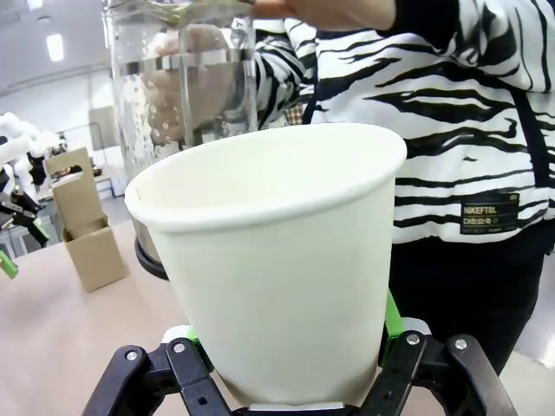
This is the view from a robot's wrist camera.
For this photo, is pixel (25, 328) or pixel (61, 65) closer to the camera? Pixel (25, 328).
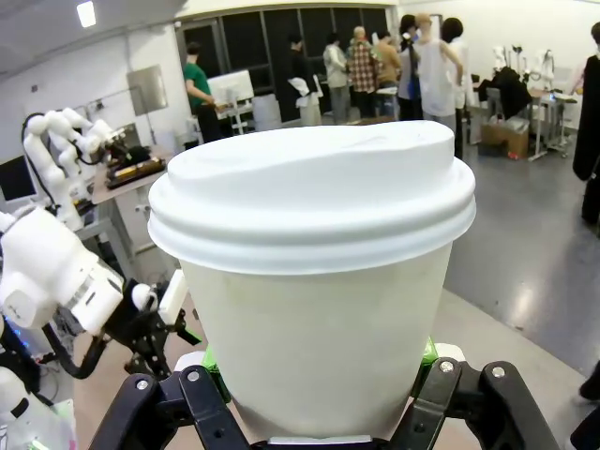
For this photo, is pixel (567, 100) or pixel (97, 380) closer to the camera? Pixel (97, 380).
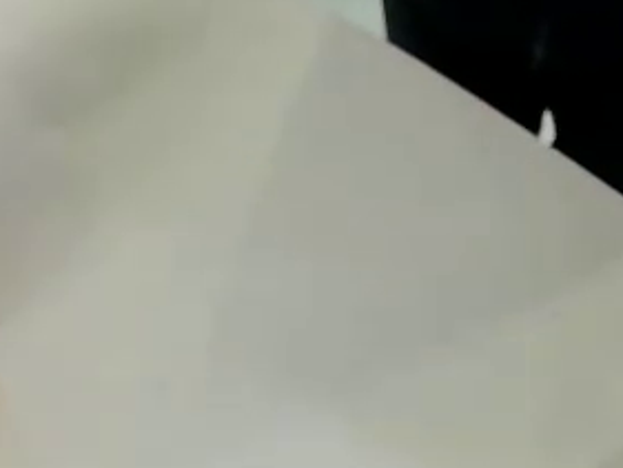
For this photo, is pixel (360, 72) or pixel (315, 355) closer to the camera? Pixel (315, 355).
